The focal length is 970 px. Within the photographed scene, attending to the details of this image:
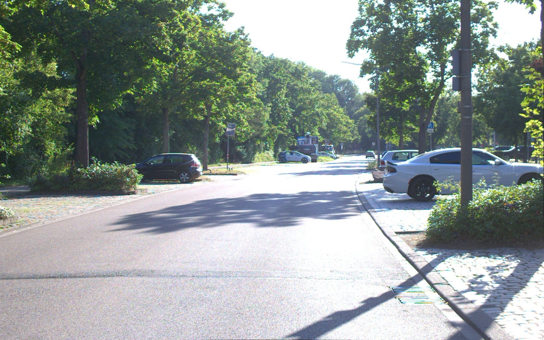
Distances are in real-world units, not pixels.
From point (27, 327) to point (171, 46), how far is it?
26802mm

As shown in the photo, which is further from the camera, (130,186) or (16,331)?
(130,186)

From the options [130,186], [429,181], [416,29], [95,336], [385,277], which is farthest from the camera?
[416,29]

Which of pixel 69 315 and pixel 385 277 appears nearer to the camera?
pixel 69 315

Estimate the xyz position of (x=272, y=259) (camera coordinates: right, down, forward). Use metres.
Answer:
(0.04, 1.35, 14.20)

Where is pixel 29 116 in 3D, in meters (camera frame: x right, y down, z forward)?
(-11.41, -2.34, 46.03)

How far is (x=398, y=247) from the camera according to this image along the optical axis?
16.0m

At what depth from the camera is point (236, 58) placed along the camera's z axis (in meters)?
51.1

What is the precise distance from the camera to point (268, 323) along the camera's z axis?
29.2 feet

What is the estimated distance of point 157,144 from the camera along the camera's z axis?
75127 mm

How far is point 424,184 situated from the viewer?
91.2 feet

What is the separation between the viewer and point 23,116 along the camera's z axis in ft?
151

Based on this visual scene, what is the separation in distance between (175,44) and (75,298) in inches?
991

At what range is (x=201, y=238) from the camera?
1726cm

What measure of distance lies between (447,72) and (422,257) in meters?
31.1

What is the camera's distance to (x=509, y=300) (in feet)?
32.6

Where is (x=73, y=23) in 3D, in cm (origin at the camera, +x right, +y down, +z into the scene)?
(-686, -497, 3389)

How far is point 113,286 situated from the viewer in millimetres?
11441

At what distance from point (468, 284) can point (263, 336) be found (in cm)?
396

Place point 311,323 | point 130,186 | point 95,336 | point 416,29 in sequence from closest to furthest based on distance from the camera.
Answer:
point 95,336 < point 311,323 < point 130,186 < point 416,29

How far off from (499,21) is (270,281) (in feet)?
113

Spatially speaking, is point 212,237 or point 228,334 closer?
point 228,334

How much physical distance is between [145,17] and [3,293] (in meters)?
23.7
